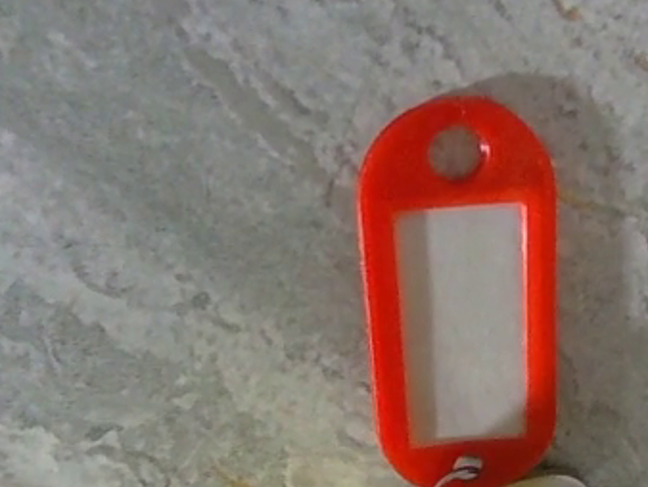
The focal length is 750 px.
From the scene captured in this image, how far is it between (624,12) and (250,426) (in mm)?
64

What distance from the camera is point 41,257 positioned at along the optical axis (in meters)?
0.086

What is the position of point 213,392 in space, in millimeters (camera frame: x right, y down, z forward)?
(-13, 18, 91)

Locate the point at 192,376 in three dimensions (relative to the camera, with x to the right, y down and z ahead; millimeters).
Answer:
(-15, 16, 90)

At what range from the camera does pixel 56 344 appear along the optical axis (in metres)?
0.089

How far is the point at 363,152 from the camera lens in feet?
0.268

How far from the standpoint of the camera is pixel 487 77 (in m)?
0.079

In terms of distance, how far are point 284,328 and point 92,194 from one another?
0.083 feet

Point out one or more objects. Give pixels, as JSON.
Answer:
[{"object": "keyring", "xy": [455, 292]}]

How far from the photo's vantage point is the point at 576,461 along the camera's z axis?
0.308ft

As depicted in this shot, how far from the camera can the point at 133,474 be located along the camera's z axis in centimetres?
9.5

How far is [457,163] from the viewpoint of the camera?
8.1cm

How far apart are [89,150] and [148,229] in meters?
0.010

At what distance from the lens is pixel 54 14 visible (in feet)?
0.256

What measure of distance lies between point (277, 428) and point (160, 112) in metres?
0.040
